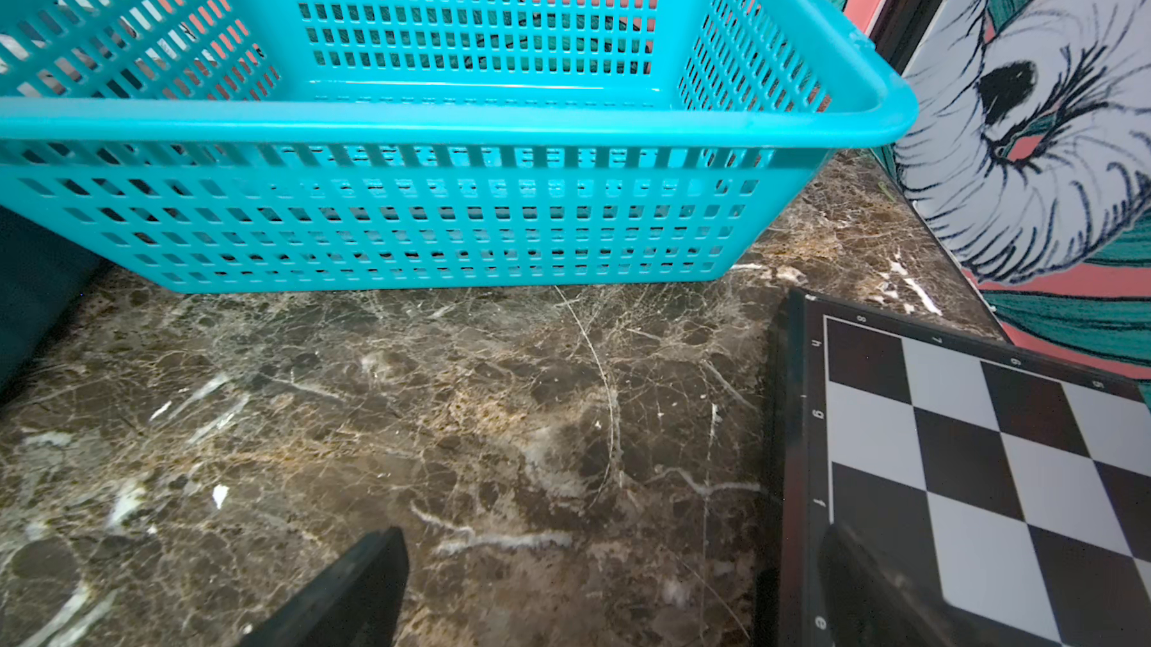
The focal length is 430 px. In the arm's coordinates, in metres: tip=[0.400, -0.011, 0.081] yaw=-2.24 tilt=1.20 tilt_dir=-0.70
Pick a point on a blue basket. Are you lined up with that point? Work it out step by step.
Blue basket: at (515, 144)
Going straight down, the gripper lands at: (592, 614)
Error right in the image ≈ -0.031 m
Error up in the image ≈ 0.095 m
Image right, in the arm's axes = (cos(yaw), sin(yaw)) = (cos(-2.24), sin(-2.24)) = (-0.620, -0.784)
Image up, in the arm's axes = (-sin(yaw), cos(yaw)) = (0.784, -0.620)
Move = error right × image right + error up × image up = -0.031 × (-0.620, -0.784) + 0.095 × (0.784, -0.620) = (0.094, -0.035) m
Target = tip + move = (0.400, -0.011) + (0.094, -0.035) = (0.494, -0.046) m
Distance to move = √(0.094² + (-0.035)²) = 0.100 m
Lined up (within 0.02 m)? 0.100 ≥ 0.02, so no
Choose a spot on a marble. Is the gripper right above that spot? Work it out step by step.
Marble: at (536, 423)
Going straight down, the gripper lands at: (592, 614)
Error right in the image ≈ -0.025 m
Error up in the image ≈ 0.062 m
Image right, in the arm's axes = (cos(yaw), sin(yaw)) = (cos(-2.24), sin(-2.24)) = (-0.620, -0.784)
Image up, in the arm's axes = (-sin(yaw), cos(yaw)) = (0.784, -0.620)
Move = error right × image right + error up × image up = -0.025 × (-0.620, -0.784) + 0.062 × (0.784, -0.620) = (0.064, -0.019) m
Target = tip + move = (0.400, -0.011) + (0.064, -0.019) = (0.464, -0.030) m
Distance to move = √(0.064² + (-0.019)²) = 0.067 m
Lined up (within 0.02 m)? 0.067 ≥ 0.02, so no
